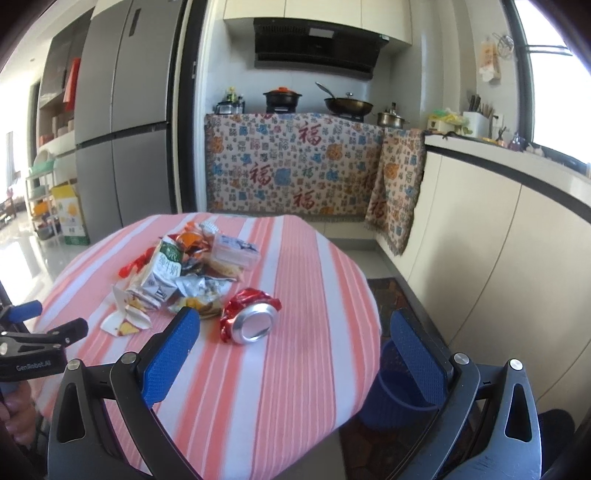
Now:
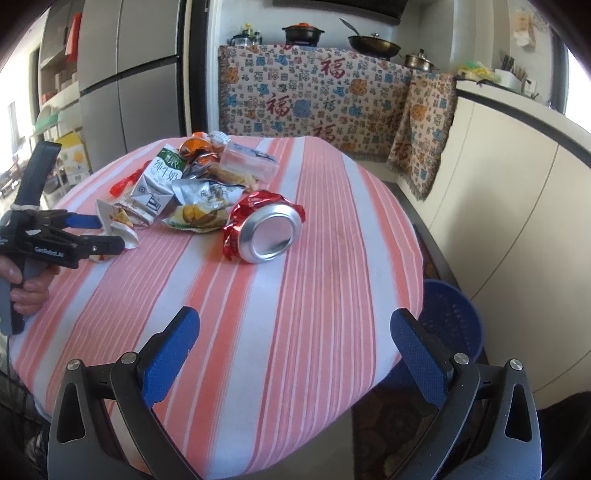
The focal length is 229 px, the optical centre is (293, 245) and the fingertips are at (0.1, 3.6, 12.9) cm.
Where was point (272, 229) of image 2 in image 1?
[256, 321]
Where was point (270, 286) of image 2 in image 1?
[256, 360]
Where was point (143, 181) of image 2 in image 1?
[152, 277]
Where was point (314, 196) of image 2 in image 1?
[290, 281]
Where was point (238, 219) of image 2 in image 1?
[230, 313]
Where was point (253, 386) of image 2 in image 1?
[247, 430]
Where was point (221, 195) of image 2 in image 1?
[215, 290]
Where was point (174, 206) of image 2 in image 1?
[178, 296]
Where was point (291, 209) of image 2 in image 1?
[269, 305]
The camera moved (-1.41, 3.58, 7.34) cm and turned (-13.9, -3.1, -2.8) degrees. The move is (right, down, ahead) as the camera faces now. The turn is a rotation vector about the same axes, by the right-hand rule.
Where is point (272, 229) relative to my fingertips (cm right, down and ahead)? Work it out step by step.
Match in image 1: (256, 321)
Lens distortion: too large to triangulate
Estimated depth ≈ 18.9 cm
Right of the camera = (x - centre x) * depth / focal length = (272 - 293) * 18.9 / 229 = -1.7 cm
Down from the camera = (y - centre y) * depth / focal length = (229 - 245) * 18.9 / 229 = -1.3 cm
Offset = (right, down, depth) - fingertips = (-1.7, -1.3, 18.9) - (0.1, 3.6, 12.9) = (-1.8, -4.9, 6.0) cm
Is that point where the fingertips would close? no
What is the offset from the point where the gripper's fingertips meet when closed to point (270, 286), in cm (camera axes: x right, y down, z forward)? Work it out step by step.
Match in image 1: (256, 360)
Lens distortion: too large to triangulate
Estimated depth ≈ 19.0 cm
Right of the camera = (x - centre x) * depth / focal length = (270 - 293) * 19.0 / 229 = -1.9 cm
Down from the camera = (y - centre y) * depth / focal length = (286 - 245) * 19.0 / 229 = 3.4 cm
Offset = (right, down, depth) - fingertips = (-1.9, 3.4, 19.0) - (0.1, 3.6, 12.9) = (-2.0, -0.2, 6.1) cm
Is that point where the fingertips would close? no
